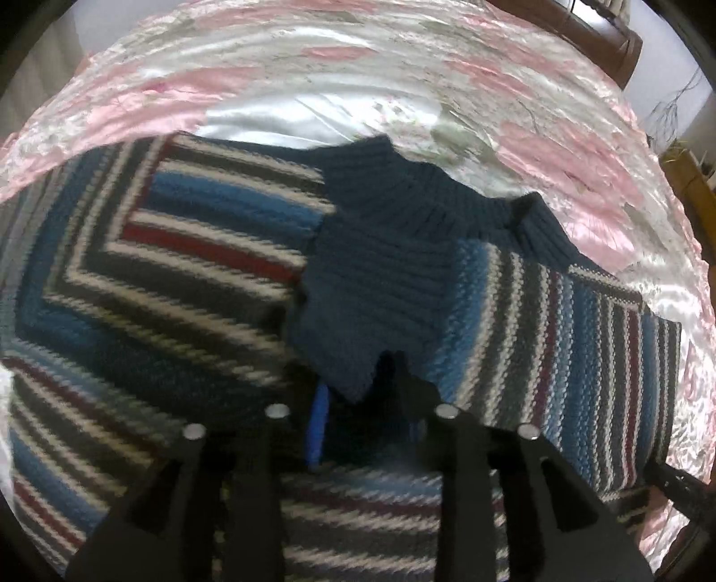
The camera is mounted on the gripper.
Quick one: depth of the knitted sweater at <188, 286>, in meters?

Roughly 0.11 meters

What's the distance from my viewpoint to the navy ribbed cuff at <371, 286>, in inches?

Roughly 5 inches

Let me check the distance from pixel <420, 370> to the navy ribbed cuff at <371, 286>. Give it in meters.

Roughly 0.05 meters

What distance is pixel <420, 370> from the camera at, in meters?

Roughly 0.12 meters

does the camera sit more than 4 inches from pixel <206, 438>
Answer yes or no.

No

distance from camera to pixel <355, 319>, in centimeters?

Roughly 12 centimeters

